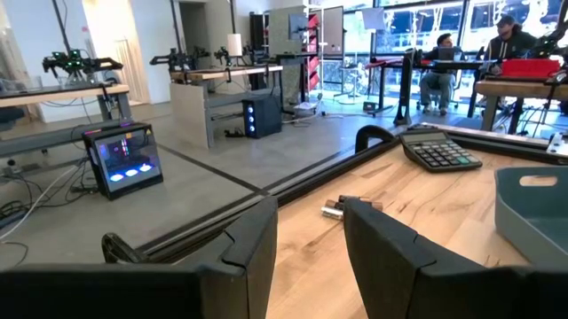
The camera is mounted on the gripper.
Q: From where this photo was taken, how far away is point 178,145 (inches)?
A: 134.4 in
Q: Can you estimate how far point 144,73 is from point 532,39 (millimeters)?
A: 5109 mm
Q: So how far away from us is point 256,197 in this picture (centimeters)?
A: 218.1 cm
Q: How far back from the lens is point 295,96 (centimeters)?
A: 474.1 cm
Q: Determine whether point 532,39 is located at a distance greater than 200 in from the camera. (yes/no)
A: no
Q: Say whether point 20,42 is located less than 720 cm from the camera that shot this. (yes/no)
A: yes
